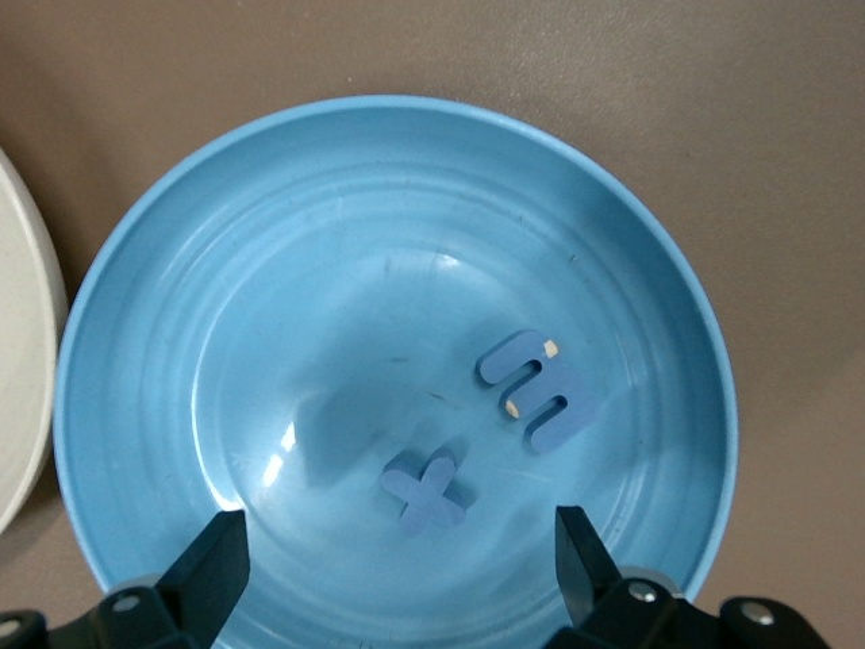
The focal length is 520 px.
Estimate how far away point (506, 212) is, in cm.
16.0
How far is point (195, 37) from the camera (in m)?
0.164
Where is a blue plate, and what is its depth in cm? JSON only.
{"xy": [162, 269], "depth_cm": 15.9}
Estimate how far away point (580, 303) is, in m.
0.164
